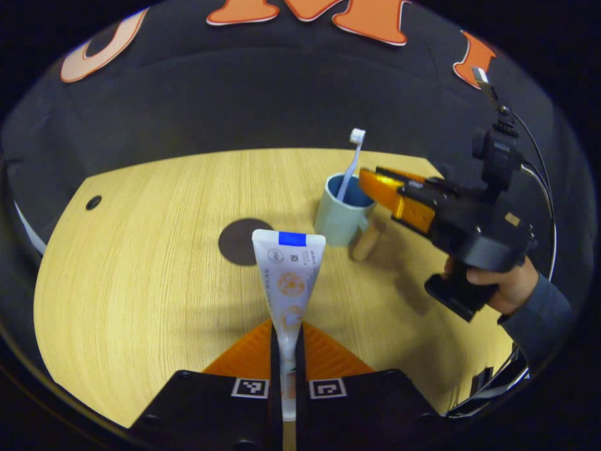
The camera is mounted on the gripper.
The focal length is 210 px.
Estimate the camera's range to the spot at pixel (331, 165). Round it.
48 cm
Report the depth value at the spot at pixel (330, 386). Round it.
6 cm
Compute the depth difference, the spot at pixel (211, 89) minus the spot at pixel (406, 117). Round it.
-11 cm
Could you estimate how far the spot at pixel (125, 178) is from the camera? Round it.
39 cm
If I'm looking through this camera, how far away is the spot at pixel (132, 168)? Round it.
42 cm
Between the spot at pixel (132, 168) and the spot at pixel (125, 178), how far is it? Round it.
5 cm
